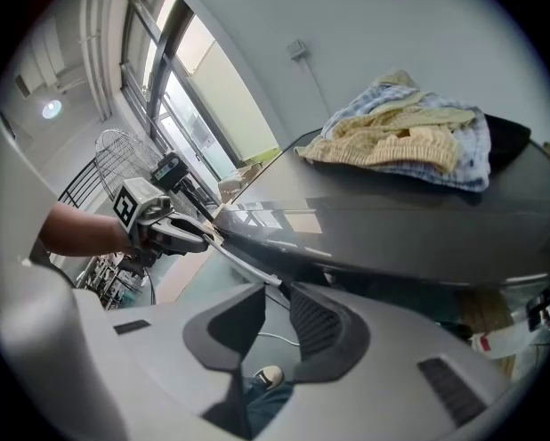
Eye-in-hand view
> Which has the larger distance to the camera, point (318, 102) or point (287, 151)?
point (318, 102)
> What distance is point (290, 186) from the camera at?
~18.7 cm
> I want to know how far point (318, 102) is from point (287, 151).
~46.6 cm
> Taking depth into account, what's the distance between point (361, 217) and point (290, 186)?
~11.5 cm
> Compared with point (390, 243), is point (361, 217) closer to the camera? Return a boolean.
false
